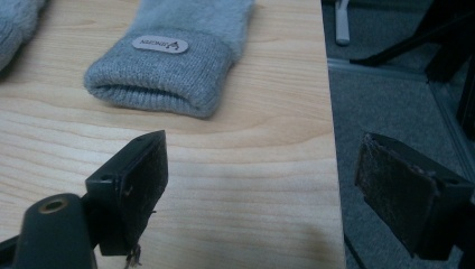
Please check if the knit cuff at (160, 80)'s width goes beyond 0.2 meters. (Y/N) N
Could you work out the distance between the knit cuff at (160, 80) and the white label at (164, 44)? about 0.031 meters
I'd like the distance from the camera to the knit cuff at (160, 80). about 0.144 meters
